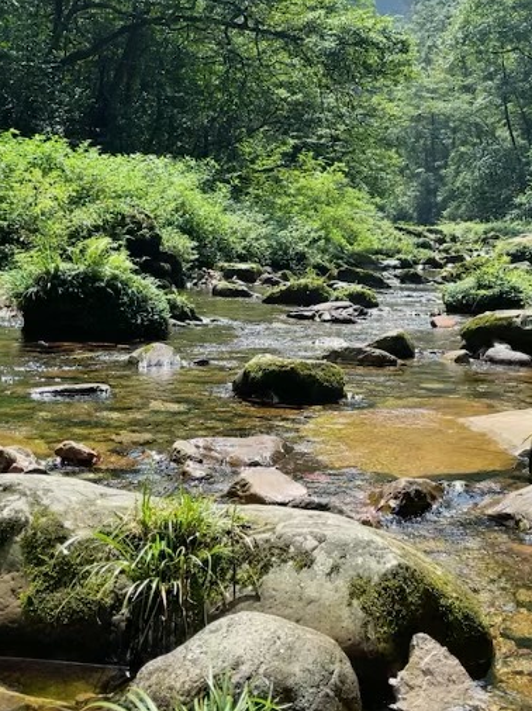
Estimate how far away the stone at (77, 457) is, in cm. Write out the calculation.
Endpoints: (54, 451), (99, 460)
Physical size ≈ 32.8 cm
Size in the image = √((99 − 54)² + (460 − 451)²) = 46 px
Focal length ≈ 890 px
Distance = focal length × physical size ÷ size in the image = 890 × 32.8 ÷ 46 = 634.6 cm
